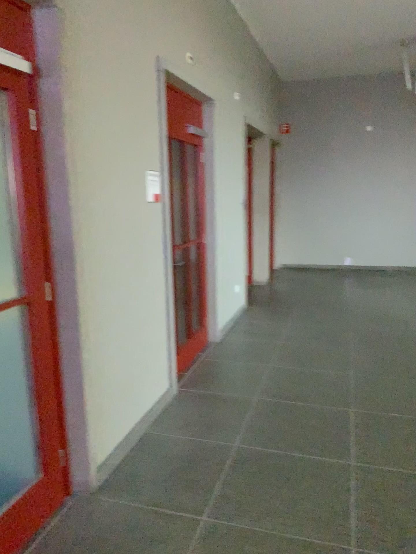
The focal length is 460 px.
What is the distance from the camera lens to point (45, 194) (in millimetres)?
2105

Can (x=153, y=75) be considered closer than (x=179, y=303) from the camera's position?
Yes

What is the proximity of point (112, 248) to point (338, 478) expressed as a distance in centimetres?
178

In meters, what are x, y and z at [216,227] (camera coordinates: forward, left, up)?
(4.69, -0.10, 0.45)

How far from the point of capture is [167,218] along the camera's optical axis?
10.9 feet

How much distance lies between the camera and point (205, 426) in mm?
3078

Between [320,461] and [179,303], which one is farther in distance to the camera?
[179,303]

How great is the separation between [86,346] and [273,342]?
274cm

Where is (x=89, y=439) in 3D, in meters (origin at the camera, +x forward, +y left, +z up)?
(2.42, 0.62, -0.89)

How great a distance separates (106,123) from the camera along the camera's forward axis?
8.20ft

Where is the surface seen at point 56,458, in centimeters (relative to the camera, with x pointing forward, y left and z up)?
(229, 75, -94)

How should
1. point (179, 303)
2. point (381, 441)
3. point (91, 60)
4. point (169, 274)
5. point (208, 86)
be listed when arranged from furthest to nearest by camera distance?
1. point (208, 86)
2. point (179, 303)
3. point (169, 274)
4. point (381, 441)
5. point (91, 60)

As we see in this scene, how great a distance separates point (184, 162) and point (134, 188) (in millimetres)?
1196

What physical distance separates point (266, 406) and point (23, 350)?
6.29 ft

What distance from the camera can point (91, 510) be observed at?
7.46 ft

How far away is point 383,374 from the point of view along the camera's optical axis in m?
3.89

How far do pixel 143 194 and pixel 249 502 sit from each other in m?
1.91

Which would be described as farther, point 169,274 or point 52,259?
point 169,274

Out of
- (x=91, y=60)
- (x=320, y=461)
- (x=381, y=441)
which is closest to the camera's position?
(x=91, y=60)

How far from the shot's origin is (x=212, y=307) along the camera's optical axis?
473cm

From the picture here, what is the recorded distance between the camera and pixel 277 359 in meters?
4.29

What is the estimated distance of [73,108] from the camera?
2168mm

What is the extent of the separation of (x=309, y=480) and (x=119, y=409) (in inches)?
45.4
